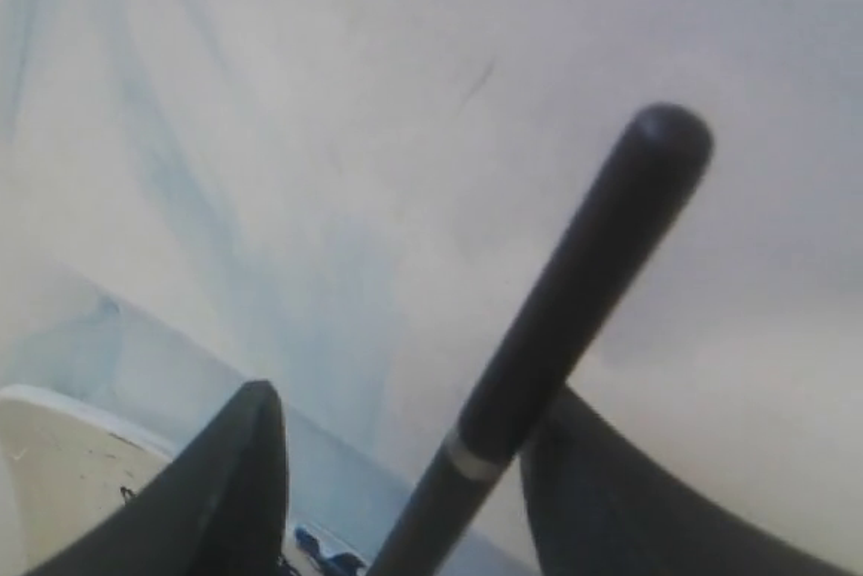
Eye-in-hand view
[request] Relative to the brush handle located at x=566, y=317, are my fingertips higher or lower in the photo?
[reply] Lower.
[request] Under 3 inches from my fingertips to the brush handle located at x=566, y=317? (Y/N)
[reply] Y.
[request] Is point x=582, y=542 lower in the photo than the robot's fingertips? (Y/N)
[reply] Y.
